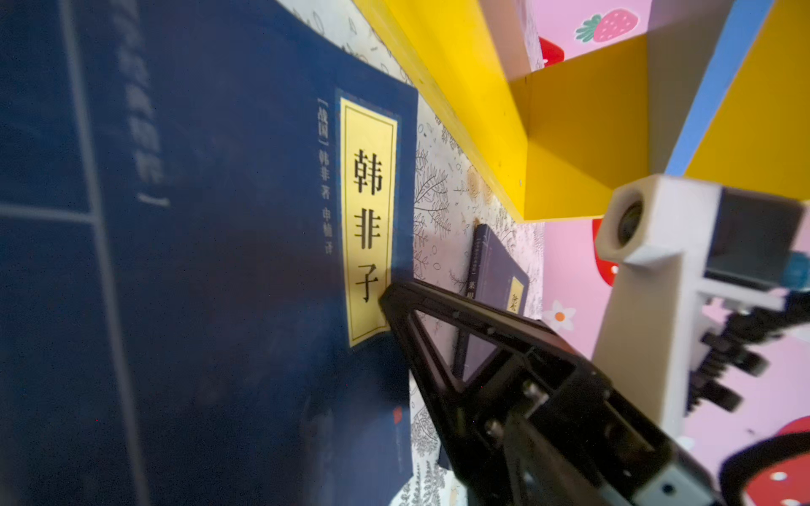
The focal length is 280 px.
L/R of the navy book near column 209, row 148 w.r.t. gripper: Left.
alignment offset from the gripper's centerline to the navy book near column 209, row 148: 5 centimetres left; 8 centimetres up.
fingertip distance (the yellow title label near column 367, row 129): 11 centimetres.
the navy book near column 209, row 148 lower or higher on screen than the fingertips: Higher.
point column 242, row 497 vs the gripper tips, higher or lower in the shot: Lower.
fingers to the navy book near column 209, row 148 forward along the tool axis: 2 centimetres.
